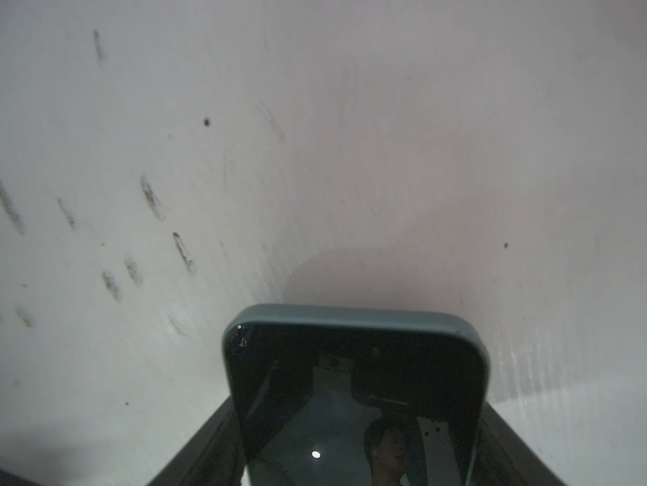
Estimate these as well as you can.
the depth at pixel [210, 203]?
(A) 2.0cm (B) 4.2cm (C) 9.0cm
C
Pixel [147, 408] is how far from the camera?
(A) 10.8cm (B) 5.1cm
A
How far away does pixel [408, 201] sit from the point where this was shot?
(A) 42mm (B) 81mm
B
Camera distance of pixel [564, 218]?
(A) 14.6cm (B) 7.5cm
B
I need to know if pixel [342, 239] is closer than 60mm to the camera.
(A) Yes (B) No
B
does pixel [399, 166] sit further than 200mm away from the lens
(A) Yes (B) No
B
